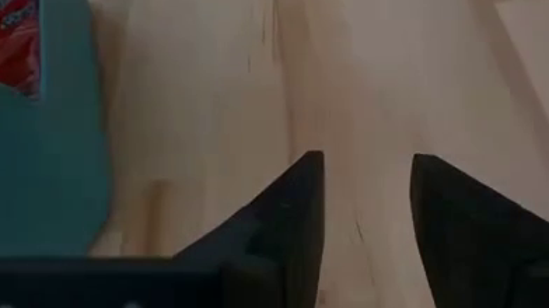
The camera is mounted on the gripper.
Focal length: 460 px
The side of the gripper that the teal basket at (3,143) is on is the left.
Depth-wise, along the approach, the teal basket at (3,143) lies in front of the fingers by 5.1cm.
